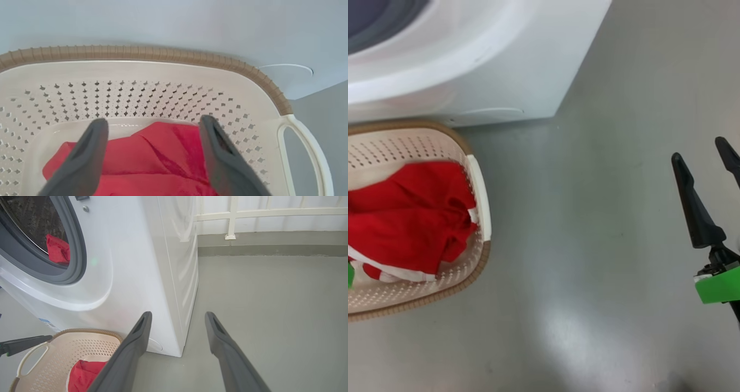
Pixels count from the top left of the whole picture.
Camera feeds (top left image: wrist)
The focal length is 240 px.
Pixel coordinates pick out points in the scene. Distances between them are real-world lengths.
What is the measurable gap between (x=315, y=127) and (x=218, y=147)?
0.391 metres

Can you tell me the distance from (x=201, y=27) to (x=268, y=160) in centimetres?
14.7

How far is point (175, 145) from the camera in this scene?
28.7cm

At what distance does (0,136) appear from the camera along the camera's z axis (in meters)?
0.219

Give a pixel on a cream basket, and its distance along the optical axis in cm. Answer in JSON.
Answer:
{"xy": [112, 53], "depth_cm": 20.9}

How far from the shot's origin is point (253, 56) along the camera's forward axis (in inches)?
10.23

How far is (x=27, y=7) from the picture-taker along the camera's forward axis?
0.503 ft

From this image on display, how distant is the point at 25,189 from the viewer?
0.261 metres

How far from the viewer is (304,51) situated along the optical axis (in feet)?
0.840

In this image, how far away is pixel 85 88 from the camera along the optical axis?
0.800 feet

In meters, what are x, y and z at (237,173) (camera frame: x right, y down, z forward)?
(0.018, 0.022, 0.072)

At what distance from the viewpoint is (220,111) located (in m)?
0.284

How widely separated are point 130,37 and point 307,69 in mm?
232

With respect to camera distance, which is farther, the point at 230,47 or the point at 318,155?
the point at 230,47

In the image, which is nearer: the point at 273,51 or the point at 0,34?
the point at 0,34

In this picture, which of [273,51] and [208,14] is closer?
[208,14]

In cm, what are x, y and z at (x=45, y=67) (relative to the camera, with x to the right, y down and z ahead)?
(-11.0, -2.5, 19.6)

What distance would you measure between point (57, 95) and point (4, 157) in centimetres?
8.2
